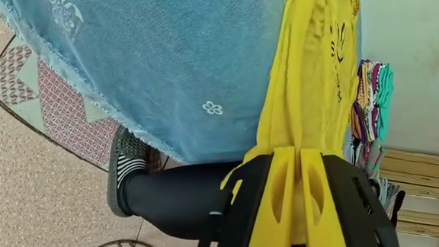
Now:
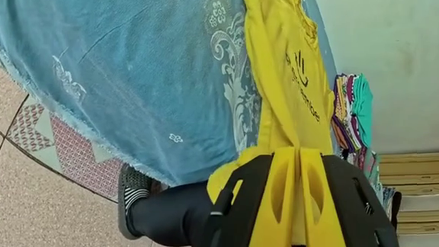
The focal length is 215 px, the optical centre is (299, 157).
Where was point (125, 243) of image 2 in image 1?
[113, 219]
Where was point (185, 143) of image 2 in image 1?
[224, 117]
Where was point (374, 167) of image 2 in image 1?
[378, 161]
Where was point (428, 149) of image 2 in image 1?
[432, 152]
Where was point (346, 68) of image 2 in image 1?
[372, 54]
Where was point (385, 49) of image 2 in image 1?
[416, 44]
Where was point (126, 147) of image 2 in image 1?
[129, 109]
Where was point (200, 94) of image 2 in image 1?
[267, 50]
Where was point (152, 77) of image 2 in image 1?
[207, 1]
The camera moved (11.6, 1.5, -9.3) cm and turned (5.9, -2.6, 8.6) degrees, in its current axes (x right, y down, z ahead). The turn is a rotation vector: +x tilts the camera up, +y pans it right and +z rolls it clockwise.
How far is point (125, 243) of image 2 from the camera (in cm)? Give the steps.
In image 1: (113, 219)
Lens distortion: too large to triangulate
Estimated depth ≈ 60.6 cm
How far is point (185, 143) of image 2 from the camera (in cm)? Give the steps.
In image 1: (224, 117)
Lens distortion: too large to triangulate
Estimated depth ≈ 34.0 cm
